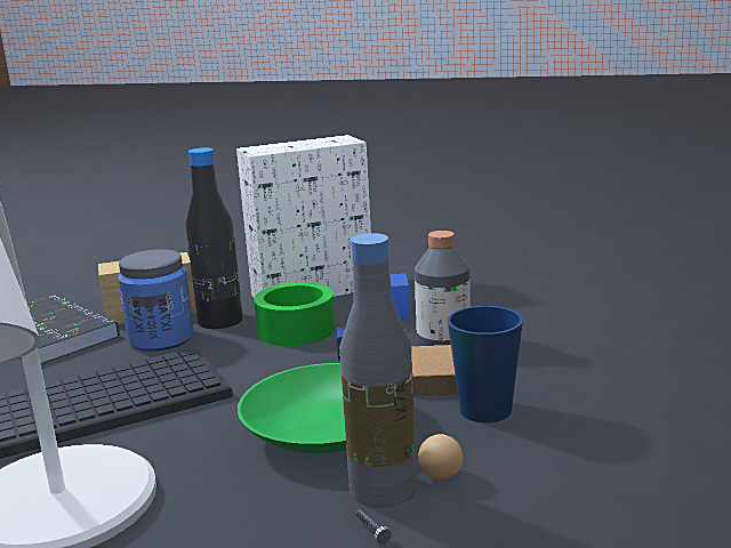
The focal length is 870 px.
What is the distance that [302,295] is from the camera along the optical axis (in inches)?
45.46

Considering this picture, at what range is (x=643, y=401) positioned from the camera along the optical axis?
89.6 centimetres

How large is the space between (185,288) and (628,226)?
2.596 ft

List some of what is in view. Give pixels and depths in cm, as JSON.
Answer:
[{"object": "jar", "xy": [155, 299], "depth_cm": 106.6}, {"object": "bottle", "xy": [211, 248], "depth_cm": 111.5}, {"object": "keyboard", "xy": [71, 409], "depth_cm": 92.4}]

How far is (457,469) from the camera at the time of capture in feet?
2.520

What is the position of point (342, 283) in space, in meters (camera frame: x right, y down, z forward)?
(-0.033, 0.014, 1.240)

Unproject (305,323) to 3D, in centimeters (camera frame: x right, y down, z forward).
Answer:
(-7.4, 6.1, 107.7)

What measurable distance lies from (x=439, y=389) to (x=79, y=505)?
0.379 m

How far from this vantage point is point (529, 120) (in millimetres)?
2576

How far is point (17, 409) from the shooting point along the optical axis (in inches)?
36.41

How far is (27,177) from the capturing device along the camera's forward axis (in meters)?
2.149

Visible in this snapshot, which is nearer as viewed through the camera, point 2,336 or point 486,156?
point 2,336

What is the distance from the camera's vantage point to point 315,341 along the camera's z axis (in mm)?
1090

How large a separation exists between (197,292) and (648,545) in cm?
67.1

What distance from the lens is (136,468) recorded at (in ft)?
2.610

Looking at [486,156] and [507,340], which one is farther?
[486,156]

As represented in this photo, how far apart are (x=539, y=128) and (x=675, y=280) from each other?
1.283 metres

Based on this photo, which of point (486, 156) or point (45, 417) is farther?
point (486, 156)
